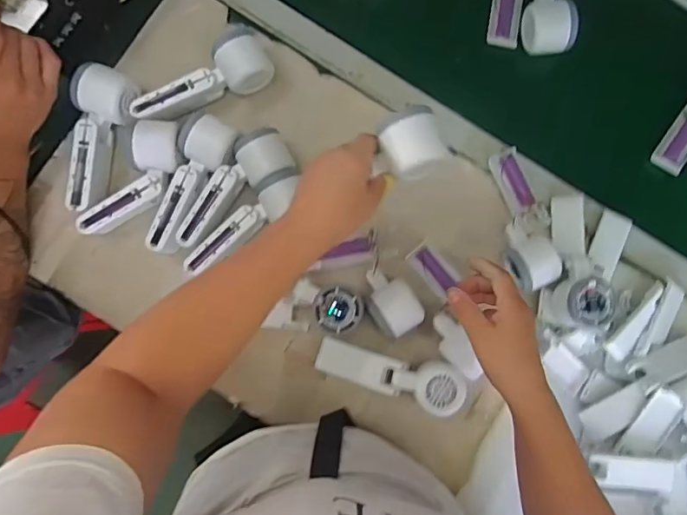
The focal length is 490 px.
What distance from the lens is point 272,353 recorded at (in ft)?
1.984

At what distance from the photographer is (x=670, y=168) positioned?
1.902 ft

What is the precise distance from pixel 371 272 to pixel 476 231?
14.3cm

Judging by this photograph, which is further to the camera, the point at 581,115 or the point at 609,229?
the point at 581,115

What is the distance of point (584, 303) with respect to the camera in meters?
0.528

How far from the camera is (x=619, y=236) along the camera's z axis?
22.74 inches

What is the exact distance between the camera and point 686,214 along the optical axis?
62.4 cm

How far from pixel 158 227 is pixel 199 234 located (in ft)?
0.151

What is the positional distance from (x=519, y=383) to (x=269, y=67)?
449 millimetres

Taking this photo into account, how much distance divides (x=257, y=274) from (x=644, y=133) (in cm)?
67.3

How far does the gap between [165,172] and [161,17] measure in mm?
206

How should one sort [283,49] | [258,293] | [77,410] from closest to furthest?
[77,410] → [258,293] → [283,49]

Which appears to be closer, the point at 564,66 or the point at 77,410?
the point at 77,410

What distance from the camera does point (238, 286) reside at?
0.386 meters

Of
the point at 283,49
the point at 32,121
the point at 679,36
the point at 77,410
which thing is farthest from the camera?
the point at 679,36

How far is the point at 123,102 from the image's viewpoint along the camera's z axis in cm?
59.1

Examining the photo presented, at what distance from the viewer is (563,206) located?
57.6 cm

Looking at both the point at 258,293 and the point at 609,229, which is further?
the point at 609,229

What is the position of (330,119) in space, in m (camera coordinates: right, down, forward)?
(-0.014, -0.165, 0.583)

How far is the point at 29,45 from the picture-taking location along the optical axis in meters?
0.533

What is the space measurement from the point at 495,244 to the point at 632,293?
0.592ft

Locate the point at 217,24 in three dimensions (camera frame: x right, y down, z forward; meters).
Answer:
(-0.156, -0.293, 0.631)

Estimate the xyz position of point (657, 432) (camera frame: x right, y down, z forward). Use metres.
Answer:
(0.364, 0.203, 0.532)
